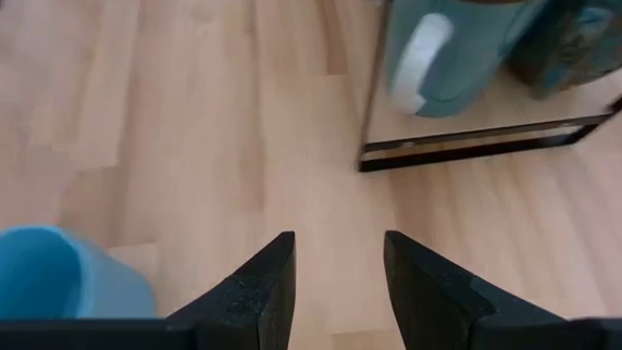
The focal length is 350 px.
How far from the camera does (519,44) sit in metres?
0.266

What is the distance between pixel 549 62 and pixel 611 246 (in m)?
0.172

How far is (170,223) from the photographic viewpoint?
0.305 meters

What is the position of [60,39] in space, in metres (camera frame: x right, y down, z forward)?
(-0.289, -0.156, 0.407)

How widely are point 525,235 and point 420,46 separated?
0.192 m

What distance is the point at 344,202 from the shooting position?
30.5 cm

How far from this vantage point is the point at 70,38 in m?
0.407

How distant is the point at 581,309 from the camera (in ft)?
0.852

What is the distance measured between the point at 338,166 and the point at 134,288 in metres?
0.189

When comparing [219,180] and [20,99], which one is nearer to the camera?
[219,180]

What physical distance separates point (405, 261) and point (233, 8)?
407mm

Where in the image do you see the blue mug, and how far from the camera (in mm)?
(40, 274), 242 mm

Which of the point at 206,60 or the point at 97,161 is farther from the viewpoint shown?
the point at 206,60

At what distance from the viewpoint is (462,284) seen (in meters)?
0.070

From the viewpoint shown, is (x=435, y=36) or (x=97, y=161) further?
(x=97, y=161)

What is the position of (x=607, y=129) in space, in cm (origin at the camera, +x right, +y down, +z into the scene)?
(27.3, -4.2, 32.2)

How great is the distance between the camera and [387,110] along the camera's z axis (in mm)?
288

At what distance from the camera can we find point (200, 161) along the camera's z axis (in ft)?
1.080
